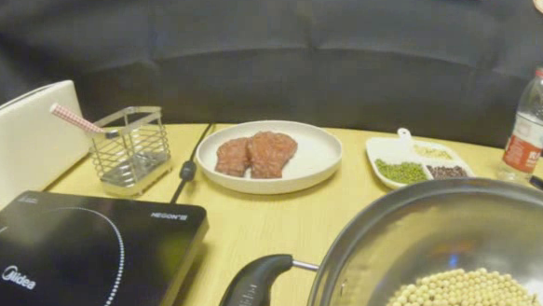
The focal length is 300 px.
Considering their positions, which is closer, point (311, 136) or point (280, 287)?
point (280, 287)

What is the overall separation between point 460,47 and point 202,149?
487 millimetres

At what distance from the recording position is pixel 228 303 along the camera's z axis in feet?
0.36

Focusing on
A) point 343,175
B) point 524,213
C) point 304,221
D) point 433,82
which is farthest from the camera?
point 433,82

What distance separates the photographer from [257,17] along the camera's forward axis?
0.50 m

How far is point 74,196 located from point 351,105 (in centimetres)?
48.2

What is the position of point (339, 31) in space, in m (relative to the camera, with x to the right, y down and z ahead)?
(0.116, -0.252, 0.485)

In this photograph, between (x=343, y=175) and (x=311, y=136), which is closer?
(x=343, y=175)

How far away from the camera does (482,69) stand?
0.43 metres

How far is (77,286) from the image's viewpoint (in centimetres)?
16.4

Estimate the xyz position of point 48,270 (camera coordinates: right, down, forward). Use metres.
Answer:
(-0.186, 0.096, 0.176)

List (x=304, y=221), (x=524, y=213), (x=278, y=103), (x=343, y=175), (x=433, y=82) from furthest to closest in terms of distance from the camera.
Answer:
(x=278, y=103)
(x=433, y=82)
(x=343, y=175)
(x=304, y=221)
(x=524, y=213)

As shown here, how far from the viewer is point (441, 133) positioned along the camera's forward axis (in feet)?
1.70

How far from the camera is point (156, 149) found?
0.41m

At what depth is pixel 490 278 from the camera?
18.0 centimetres

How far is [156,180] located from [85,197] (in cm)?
14.2

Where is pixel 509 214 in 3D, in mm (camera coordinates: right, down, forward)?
(206, 48, 194)

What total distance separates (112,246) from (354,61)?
19.21 inches

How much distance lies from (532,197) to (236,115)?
52.0cm

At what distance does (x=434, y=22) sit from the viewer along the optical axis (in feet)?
1.37

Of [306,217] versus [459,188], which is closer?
[459,188]

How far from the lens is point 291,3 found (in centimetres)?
48.1

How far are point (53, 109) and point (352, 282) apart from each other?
15.06 inches
